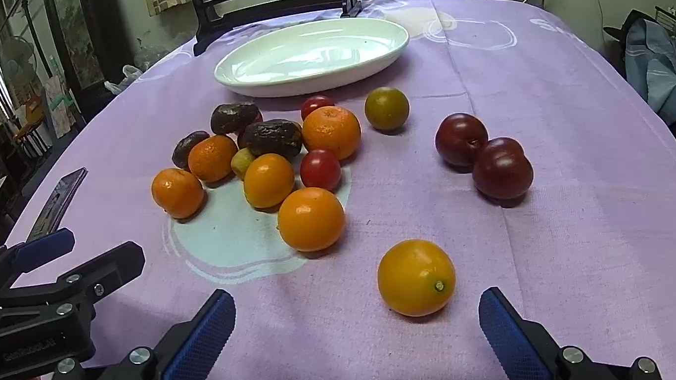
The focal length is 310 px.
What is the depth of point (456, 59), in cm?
33.9
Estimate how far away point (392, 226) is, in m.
0.190
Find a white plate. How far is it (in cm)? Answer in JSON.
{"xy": [319, 55], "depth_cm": 39.6}
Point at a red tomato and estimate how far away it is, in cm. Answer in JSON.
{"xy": [319, 171], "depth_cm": 20.4}
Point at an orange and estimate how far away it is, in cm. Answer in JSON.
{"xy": [311, 220], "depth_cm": 16.6}
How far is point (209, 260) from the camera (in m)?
0.187
